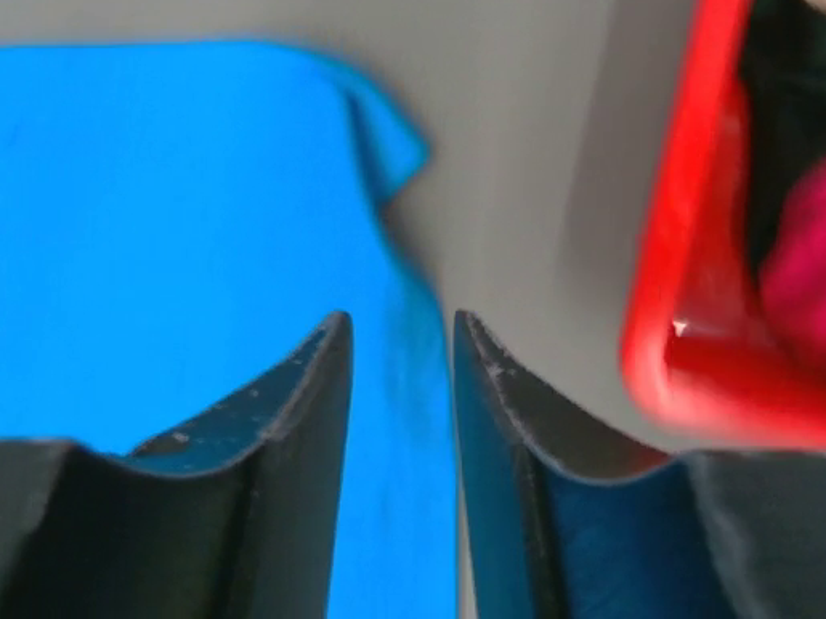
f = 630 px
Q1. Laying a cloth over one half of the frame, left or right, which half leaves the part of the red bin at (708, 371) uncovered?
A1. left

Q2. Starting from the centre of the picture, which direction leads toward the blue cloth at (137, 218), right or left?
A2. left

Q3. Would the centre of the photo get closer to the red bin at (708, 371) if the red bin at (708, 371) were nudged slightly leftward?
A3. yes

